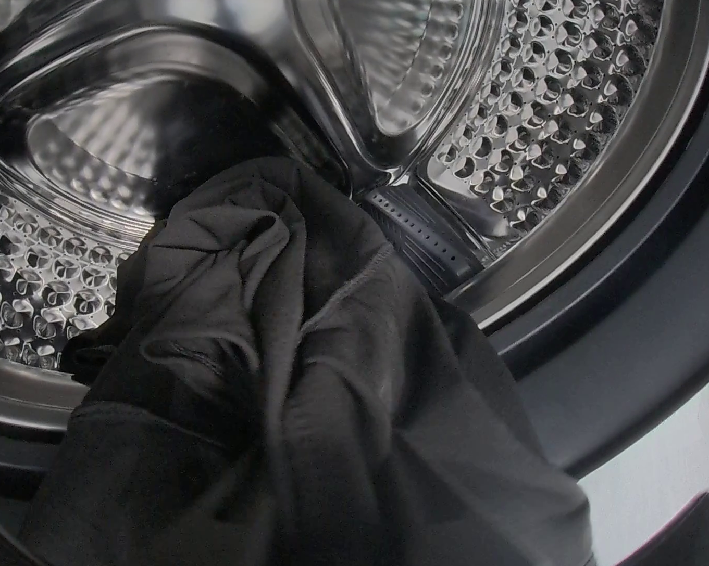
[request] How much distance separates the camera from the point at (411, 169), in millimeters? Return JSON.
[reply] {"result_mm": 306}
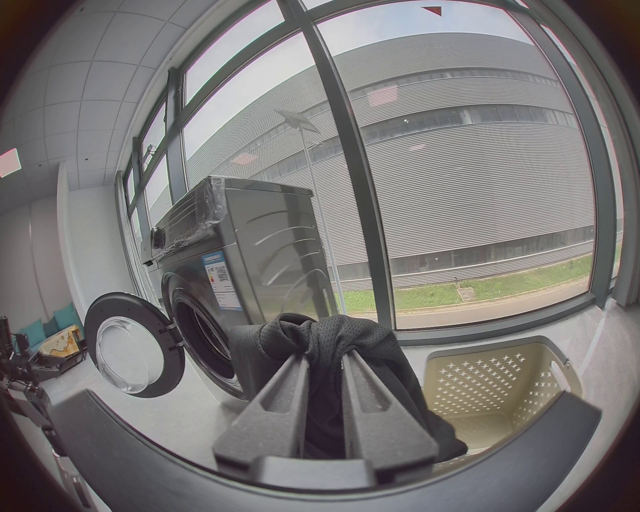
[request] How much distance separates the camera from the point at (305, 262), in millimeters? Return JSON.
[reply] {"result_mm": 478}
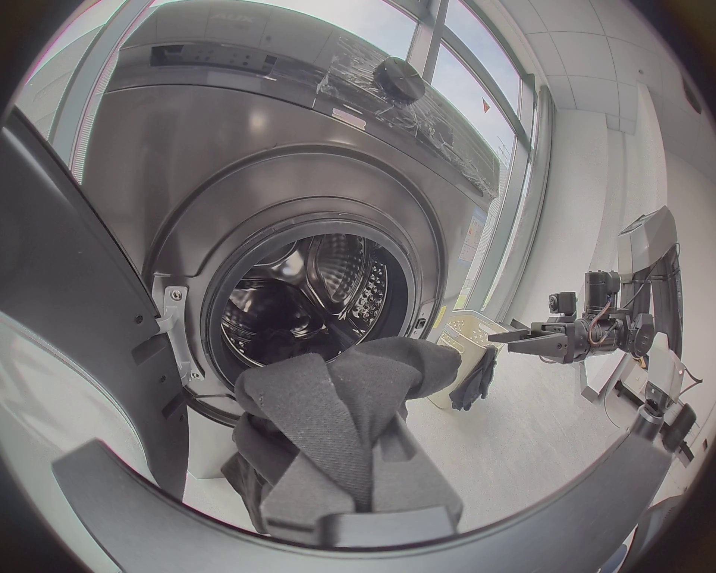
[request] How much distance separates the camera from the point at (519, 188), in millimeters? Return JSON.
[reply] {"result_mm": 1436}
